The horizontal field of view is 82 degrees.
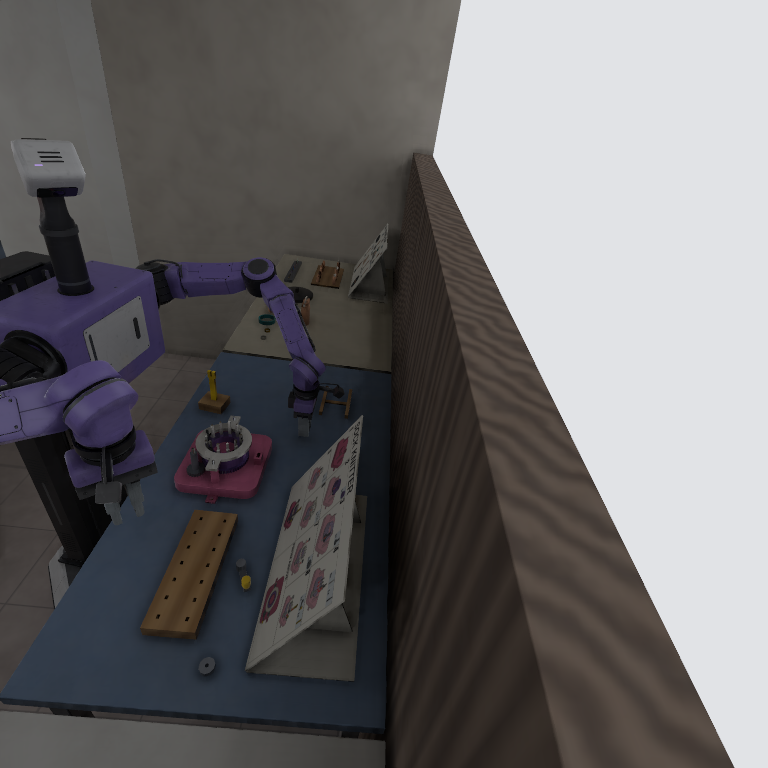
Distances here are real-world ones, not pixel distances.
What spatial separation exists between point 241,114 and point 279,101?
19.9 centimetres

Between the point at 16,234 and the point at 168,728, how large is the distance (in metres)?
2.842

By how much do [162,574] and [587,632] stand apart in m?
0.862

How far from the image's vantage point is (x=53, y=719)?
67.5 centimetres

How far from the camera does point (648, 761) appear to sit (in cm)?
23.3

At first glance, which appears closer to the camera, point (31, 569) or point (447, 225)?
point (447, 225)

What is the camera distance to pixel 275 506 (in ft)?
3.461

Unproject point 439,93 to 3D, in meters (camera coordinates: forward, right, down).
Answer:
(2.037, 0.259, -1.358)

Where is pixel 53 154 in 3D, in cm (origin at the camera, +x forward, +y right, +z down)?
(76.6, -58.1, -40.3)

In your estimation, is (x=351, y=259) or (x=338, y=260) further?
(x=351, y=259)

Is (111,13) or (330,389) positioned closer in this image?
(330,389)

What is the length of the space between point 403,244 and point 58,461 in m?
1.547

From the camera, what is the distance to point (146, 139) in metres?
2.173

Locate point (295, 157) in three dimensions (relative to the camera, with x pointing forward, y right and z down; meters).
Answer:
(2.204, -0.448, -1.146)

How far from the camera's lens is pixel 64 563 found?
1417 mm

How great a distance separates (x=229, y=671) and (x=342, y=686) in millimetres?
199

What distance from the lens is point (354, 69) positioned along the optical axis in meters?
1.992

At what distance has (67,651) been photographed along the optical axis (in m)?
0.751

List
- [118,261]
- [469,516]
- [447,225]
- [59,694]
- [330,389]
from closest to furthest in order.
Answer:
[469,516] → [59,694] → [447,225] → [330,389] → [118,261]

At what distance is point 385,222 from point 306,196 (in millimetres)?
439

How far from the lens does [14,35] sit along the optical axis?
195.0 cm

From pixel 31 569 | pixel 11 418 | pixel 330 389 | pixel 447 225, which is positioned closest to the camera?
pixel 11 418

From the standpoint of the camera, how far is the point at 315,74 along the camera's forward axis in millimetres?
2006
